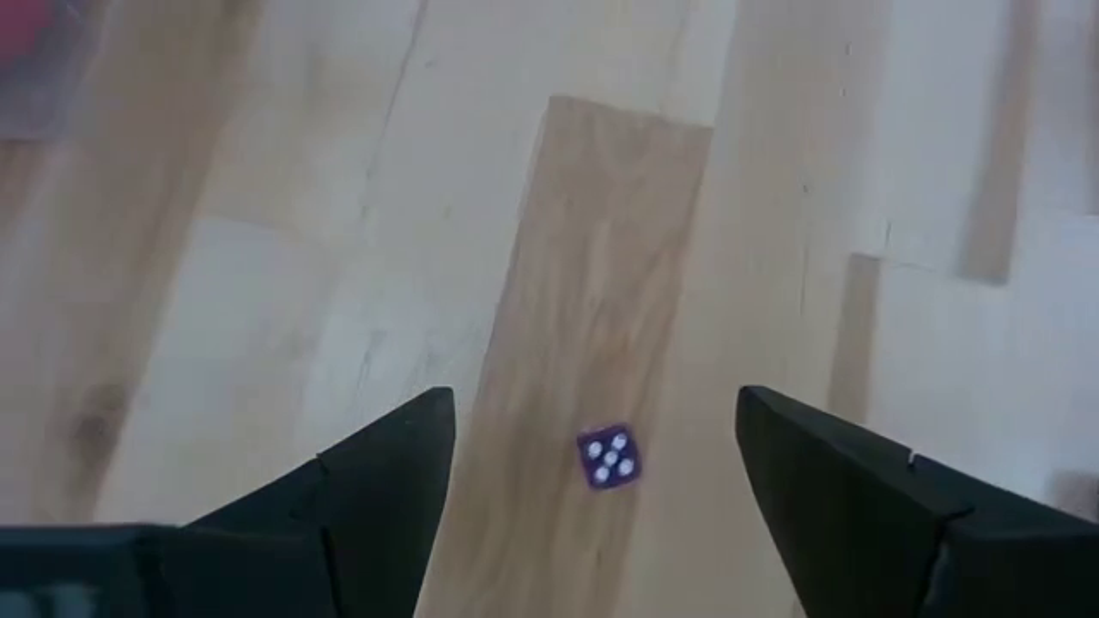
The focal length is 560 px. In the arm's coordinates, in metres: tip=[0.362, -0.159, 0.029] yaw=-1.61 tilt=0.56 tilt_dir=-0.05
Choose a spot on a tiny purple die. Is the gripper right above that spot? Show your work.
Tiny purple die: pixel (605, 459)
Going straight down, the gripper lands at: (591, 416)
Offset right in the picture ≈ 0.003 m
Offset up in the picture ≈ -0.011 m
Picture right, in the arm's axes = (cos(yaw), sin(yaw)) = (cos(-1.61), sin(-1.61)) = (-0.039, -0.999)
Picture up, in the arm's axes = (-sin(yaw), cos(yaw)) = (0.999, -0.039)
Move = offset right * picture right + offset up * picture up = 0.003 * (-0.039, -0.999) + (-0.011) * (0.999, -0.039) = (-0.011, -0.003) m
Goal = tip + move = (0.362, -0.159) + (-0.011, -0.003) = (0.351, -0.162) m
Length of the move = sqrt((-0.011)^2 + (-0.003)^2) = 0.011 m
Lined up (within 0.02 m)? 0.011 < 0.02, so yes
